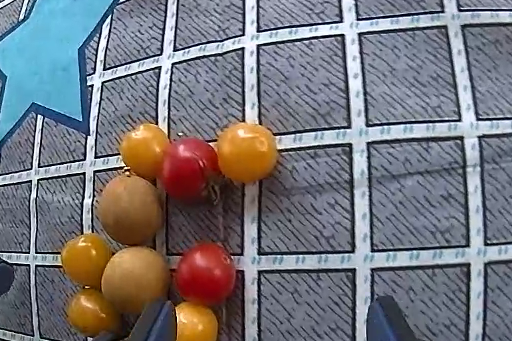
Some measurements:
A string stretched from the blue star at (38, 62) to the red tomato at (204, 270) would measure 161 mm.
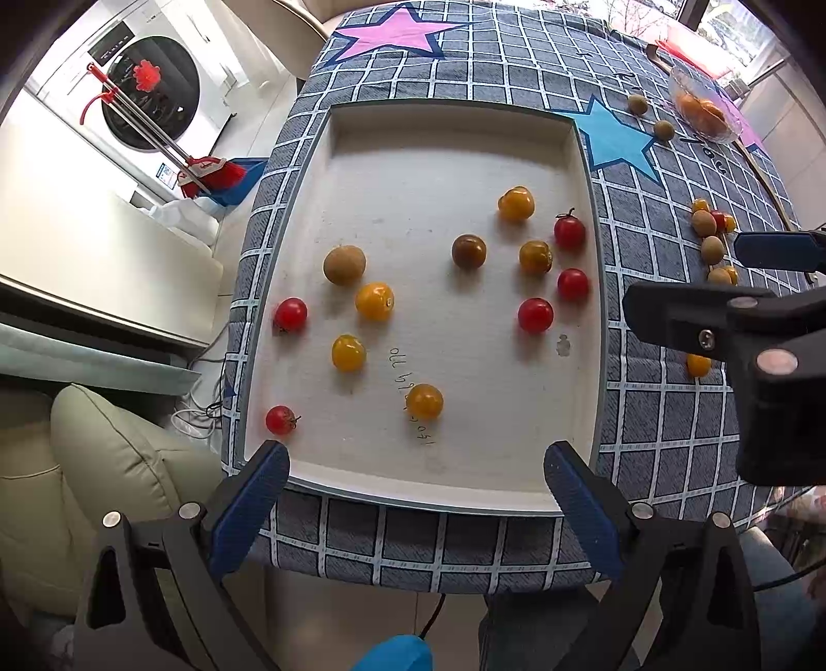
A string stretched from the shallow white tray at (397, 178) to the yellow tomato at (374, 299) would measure 113 mm.
